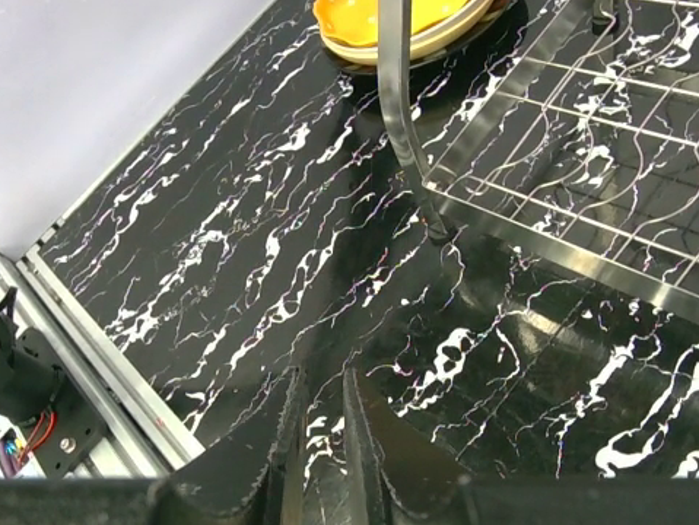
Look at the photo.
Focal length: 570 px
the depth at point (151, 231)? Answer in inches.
25.4in

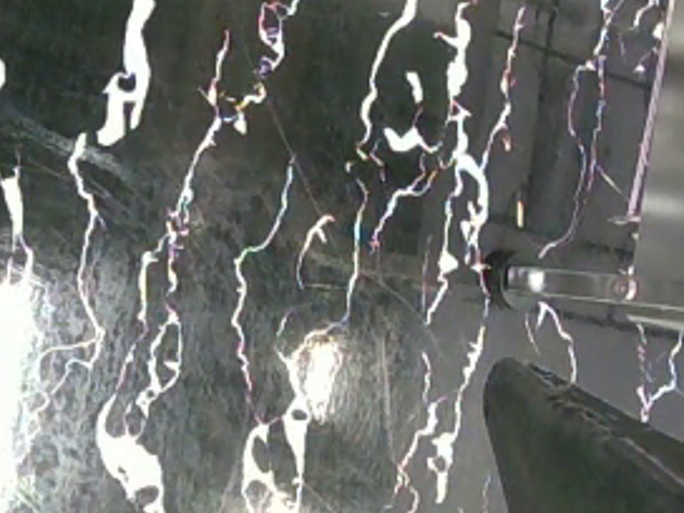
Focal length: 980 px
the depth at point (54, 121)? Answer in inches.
11.7in

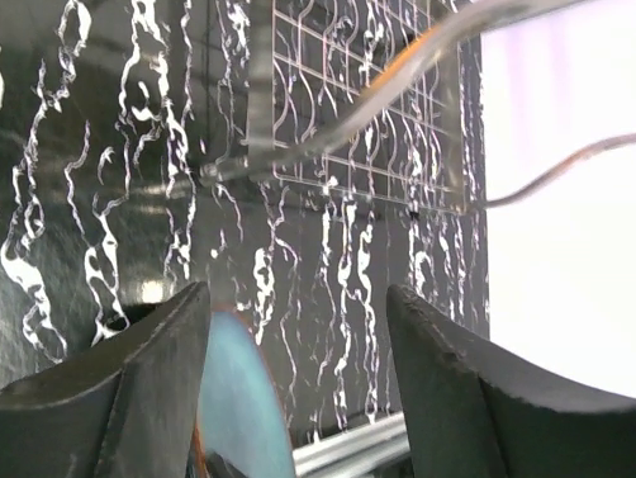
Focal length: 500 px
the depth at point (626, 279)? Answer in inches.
31.2in

